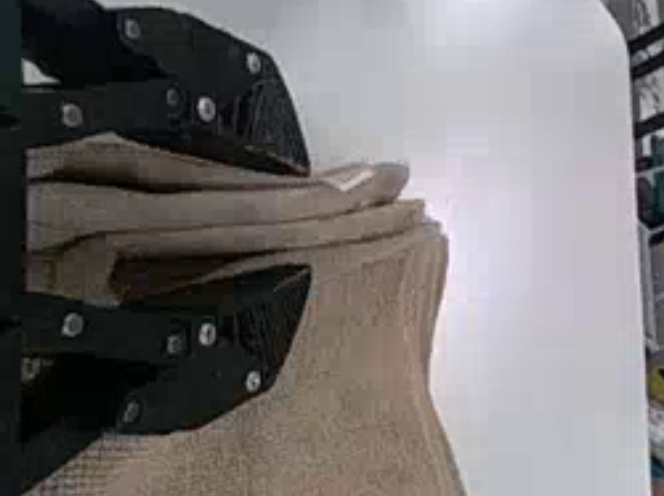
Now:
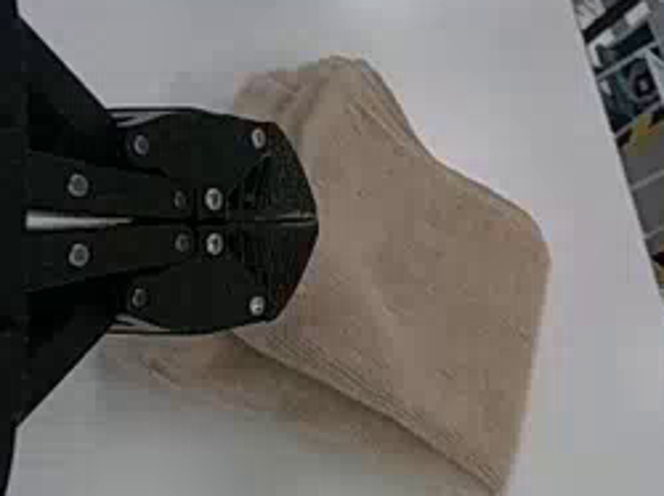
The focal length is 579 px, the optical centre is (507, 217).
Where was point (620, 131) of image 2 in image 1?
[655, 229]
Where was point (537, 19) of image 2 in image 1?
[589, 159]
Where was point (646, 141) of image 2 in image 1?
out of view
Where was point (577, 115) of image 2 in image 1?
[607, 292]
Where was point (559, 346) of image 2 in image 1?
out of view
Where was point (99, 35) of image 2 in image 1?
out of view
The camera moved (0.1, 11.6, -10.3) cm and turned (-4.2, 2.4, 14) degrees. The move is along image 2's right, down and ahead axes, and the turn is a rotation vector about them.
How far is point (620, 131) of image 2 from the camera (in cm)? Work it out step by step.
In image 1: (655, 229)
Lens distortion: small
Corrected for the turn = (655, 229) rotated by (4.2, -2.4, -14) degrees = (623, 154)
Shift in y = 154 - 131 = 23 px
Pixels from centre = 154 - 217 = -63 px
Depth = (focal length * move down - pixels from centre * move ahead) / shift = (579 * 11.6 - (-63) * (-10.3)) / 23 = (6716.4 - 648.9) / 23 = 6067.5 / 23 = 263.8 cm
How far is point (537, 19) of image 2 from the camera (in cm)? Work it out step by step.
In image 1: (589, 159)
Lens distortion: small
Corrected for the turn = (589, 159) rotated by (4.2, -2.4, -14) degrees = (544, 101)
Shift in y = 101 - 19 = 82 px
Pixels from centre = 101 - 217 = -116 px
Depth = (focal length * move down - pixels from centre * move ahead) / shift = (579 * 11.6 - (-116) * (-10.3)) / 82 = (6716.4 - 1194.8) / 82 = 5521.6 / 82 = 67.3 cm
